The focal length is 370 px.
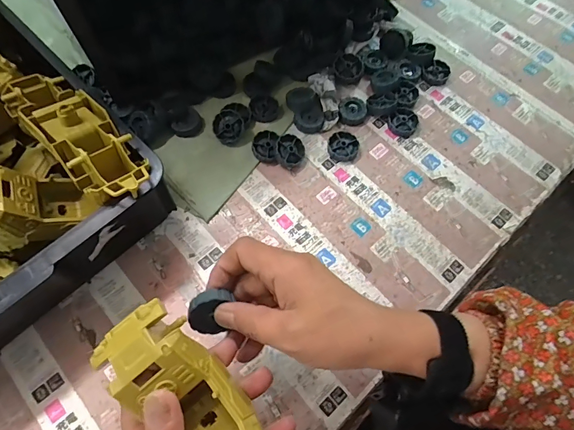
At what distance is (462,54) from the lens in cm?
53.9

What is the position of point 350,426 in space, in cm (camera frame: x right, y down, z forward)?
(6.1, 20.4, 35.4)

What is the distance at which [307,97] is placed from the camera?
0.472m

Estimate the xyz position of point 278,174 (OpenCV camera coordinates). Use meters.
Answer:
(-0.011, -0.050, 0.452)

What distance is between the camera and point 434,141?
47.4 centimetres

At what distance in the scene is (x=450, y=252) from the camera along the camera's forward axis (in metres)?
0.418

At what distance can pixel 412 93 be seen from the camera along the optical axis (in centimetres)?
49.4

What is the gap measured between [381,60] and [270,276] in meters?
0.397

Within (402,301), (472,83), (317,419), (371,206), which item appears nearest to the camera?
(317,419)

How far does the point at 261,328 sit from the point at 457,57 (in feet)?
1.627

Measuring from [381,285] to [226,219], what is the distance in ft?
0.622

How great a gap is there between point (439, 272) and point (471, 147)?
6.86 inches

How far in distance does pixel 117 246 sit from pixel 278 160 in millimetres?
205

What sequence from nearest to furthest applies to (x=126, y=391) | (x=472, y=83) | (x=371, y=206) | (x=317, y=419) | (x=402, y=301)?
(x=126, y=391)
(x=317, y=419)
(x=402, y=301)
(x=371, y=206)
(x=472, y=83)

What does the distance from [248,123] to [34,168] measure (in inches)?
9.45

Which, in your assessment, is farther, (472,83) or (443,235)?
(472,83)

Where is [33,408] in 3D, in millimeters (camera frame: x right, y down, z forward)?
(-234, 179, 339)

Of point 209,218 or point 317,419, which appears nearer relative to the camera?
point 317,419

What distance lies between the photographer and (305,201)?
1.441 ft

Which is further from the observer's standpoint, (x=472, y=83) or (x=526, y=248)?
(x=526, y=248)

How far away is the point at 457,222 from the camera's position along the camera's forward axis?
1.415 ft

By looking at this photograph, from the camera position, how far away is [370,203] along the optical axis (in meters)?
0.441

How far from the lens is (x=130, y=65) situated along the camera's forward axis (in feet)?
1.396
